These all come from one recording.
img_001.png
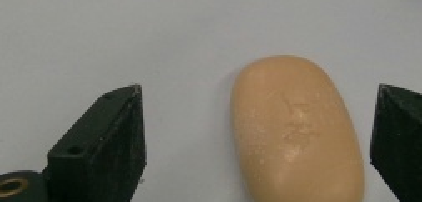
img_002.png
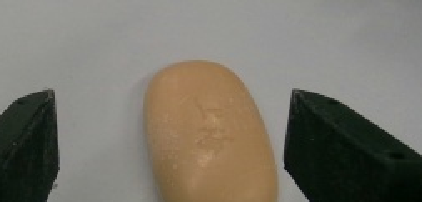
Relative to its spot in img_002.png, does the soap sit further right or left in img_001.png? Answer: right
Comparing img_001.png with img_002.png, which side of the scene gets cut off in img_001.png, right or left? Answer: right
